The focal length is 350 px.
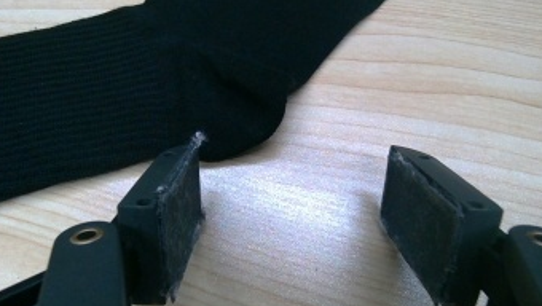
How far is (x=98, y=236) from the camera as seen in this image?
59 mm

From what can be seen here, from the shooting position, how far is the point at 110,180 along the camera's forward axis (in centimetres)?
11.0

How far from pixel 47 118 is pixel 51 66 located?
0.025 metres

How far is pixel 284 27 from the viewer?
0.469ft

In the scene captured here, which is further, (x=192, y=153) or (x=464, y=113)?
(x=464, y=113)

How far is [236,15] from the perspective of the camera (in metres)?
0.144

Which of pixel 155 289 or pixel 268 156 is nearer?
pixel 155 289

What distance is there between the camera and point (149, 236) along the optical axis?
0.062 metres

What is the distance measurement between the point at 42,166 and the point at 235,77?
0.070 meters

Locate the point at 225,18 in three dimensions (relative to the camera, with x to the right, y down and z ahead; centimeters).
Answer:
(-1.9, -5.6, 14.3)

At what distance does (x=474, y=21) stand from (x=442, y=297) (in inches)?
5.17

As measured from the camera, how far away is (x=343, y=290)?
9.5 cm

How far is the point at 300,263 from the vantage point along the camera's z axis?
99 mm

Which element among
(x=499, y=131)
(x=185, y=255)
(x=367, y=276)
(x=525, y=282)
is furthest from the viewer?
(x=499, y=131)

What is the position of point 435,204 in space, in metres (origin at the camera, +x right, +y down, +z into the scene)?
(0.034, 0.011, 0.072)

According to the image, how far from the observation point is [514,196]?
0.363 feet

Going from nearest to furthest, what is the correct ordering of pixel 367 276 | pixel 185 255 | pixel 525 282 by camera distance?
pixel 525 282 < pixel 185 255 < pixel 367 276

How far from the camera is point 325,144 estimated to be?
0.119 meters

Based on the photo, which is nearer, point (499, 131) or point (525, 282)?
point (525, 282)

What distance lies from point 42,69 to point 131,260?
0.102 metres

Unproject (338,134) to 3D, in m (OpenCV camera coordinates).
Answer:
(0.023, -0.006, 0.121)

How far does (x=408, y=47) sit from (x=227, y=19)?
7.5 centimetres

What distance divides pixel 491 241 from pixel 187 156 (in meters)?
0.066
